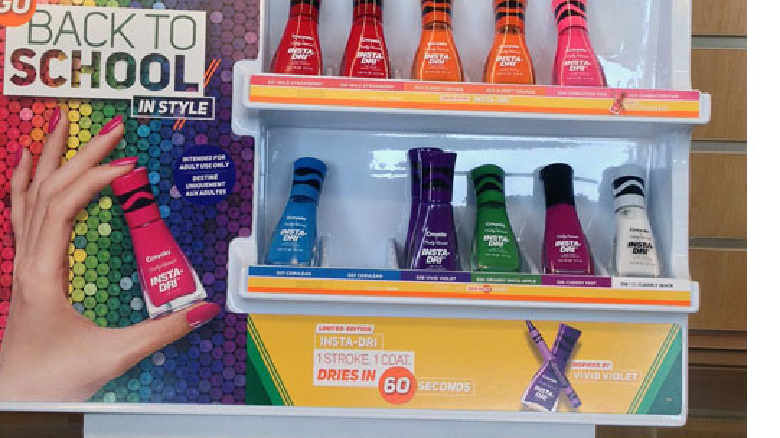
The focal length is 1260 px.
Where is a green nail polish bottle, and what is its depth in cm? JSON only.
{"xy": [493, 224], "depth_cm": 91.0}
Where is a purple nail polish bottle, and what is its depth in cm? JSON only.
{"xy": [436, 215], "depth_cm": 91.2}
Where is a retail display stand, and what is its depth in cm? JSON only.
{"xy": [365, 134], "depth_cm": 95.0}
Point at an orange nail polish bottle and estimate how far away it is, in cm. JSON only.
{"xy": [437, 39], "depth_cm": 91.9}
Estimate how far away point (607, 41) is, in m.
0.95
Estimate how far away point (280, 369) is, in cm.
90.9
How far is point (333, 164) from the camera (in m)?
0.95
